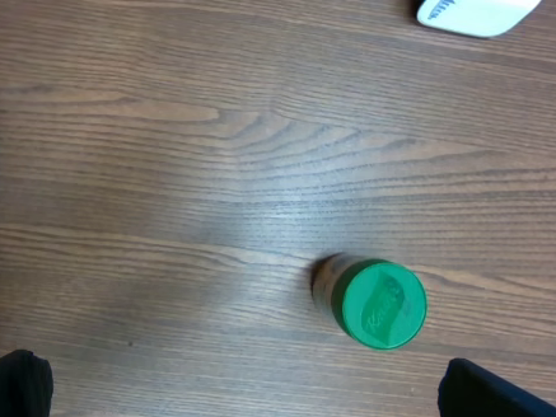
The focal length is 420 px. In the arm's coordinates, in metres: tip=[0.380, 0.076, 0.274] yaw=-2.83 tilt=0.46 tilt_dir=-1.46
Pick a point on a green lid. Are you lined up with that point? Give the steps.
Green lid: at (386, 298)
Where the gripper would land: (210, 266)
Error right in the picture: about 0.126 m
Error up in the picture: about -0.016 m
Picture right, in the arm's axes = (cos(yaw), sin(yaw)) = (cos(-2.83), sin(-2.83)) = (-0.952, -0.307)
Picture up, in the arm's axes = (-sin(yaw), cos(yaw)) = (0.307, -0.952)
Move = error right * picture right + error up * picture up = 0.126 * (-0.952, -0.307) + (-0.016) * (0.307, -0.952) = (-0.125, -0.023) m
New position = tip + move = (0.380, 0.076) + (-0.125, -0.023) = (0.255, 0.053) m
Length of the move = sqrt((-0.125)^2 + (-0.023)^2) = 0.127 m
Lined up (within 0.02 m)? 0.127 >= 0.02, so no
